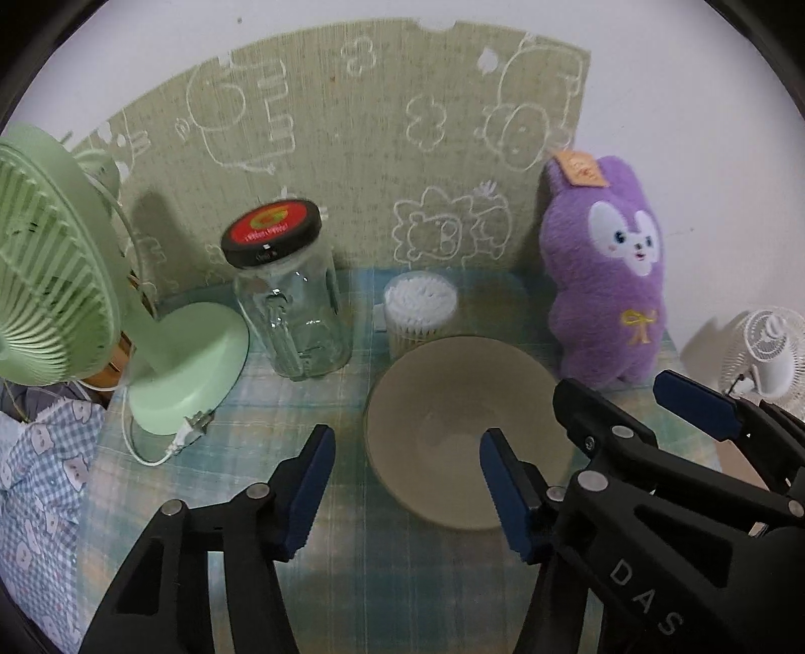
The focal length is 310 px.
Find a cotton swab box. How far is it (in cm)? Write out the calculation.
Pixel: (420, 303)
Edges: (385, 318), (457, 306)
Size in the image = sqrt((457 - 385)**2 + (318 - 306)**2) = 73 px
Real size ~ 5.3 cm
Distance from the camera = focal length * real size / size in the image = 310 * 5.3 / 73 = 22.5 cm
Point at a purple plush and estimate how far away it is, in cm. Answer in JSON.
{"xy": [599, 237], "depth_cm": 20.1}
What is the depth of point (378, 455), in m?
0.160
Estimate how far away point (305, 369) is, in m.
0.251
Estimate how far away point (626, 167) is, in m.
0.204
